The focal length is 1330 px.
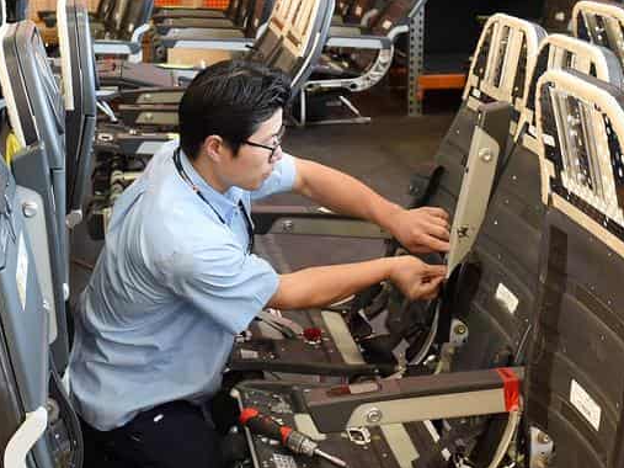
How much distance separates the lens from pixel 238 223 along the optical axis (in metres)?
2.81

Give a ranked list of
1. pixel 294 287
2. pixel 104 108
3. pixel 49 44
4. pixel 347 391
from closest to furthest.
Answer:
pixel 347 391 → pixel 294 287 → pixel 104 108 → pixel 49 44

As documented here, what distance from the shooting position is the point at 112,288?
2.67 meters

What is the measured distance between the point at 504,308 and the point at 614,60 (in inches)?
20.8

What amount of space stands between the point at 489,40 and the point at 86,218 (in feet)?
5.32

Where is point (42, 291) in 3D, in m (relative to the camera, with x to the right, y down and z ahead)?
(-0.44, 0.09, 2.16)

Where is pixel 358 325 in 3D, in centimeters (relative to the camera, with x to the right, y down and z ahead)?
(11, 23, 332)

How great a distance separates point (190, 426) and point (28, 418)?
0.87 metres

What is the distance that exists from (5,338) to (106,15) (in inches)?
266

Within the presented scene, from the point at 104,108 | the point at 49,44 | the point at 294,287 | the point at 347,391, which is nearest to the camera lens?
the point at 347,391

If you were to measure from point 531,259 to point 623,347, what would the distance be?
0.62m

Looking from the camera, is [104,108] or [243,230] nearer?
[243,230]

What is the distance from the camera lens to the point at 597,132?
1.87 metres

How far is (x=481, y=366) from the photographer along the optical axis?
8.51 feet

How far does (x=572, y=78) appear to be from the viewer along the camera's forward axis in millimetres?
1908

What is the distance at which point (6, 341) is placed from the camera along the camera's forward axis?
1766 millimetres

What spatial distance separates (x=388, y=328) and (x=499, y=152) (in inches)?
22.7

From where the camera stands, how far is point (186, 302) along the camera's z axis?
2.65m

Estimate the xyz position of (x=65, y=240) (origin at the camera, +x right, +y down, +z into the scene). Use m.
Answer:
(-0.50, 0.01, 2.68)

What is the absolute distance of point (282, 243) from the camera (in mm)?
5320

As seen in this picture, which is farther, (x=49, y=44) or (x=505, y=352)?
(x=49, y=44)

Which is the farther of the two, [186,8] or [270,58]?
[186,8]

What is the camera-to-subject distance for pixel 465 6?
31.1ft
